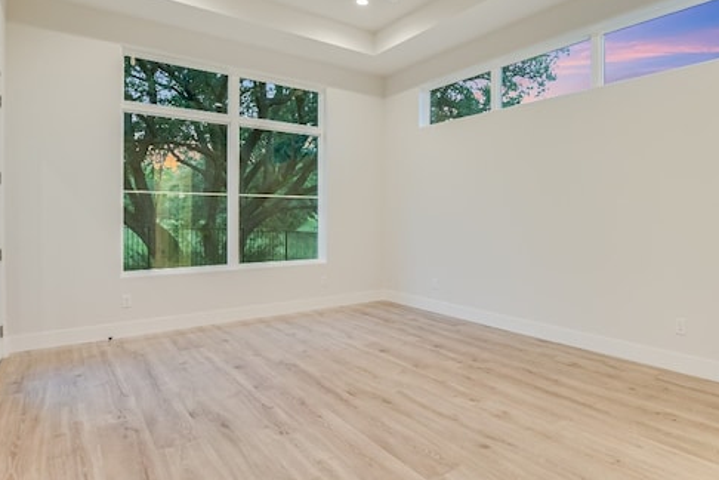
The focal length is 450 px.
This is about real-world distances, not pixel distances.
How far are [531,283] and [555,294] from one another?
0.91 feet

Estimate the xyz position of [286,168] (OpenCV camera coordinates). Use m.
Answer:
(-0.93, -0.94, 5.90)

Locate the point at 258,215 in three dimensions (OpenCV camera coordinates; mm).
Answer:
(-1237, -313, 5700)

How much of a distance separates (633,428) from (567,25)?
11.5 feet

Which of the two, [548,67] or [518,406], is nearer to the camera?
[518,406]

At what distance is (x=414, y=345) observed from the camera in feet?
14.1

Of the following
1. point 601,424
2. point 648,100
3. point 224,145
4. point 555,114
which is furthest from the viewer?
point 224,145

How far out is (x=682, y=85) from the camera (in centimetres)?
332

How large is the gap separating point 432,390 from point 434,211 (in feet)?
9.68

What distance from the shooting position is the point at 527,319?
4.61 metres

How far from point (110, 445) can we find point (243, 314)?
2.93 m

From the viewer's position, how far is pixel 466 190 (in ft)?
17.3

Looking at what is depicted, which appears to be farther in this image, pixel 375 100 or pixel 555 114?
pixel 375 100

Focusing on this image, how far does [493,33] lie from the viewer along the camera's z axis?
4829mm

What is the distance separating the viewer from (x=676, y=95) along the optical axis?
3.36m

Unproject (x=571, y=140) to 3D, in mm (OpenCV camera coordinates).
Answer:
(2034, -956, 4142)

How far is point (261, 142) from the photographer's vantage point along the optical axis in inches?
224

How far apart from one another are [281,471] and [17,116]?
4.01 m

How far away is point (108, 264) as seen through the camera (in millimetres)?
4708

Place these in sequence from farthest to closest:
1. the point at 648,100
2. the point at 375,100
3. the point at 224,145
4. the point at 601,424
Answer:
the point at 375,100 → the point at 224,145 → the point at 648,100 → the point at 601,424

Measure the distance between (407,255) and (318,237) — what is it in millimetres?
1233

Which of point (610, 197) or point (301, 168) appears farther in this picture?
point (301, 168)

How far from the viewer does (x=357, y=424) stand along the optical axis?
8.93ft
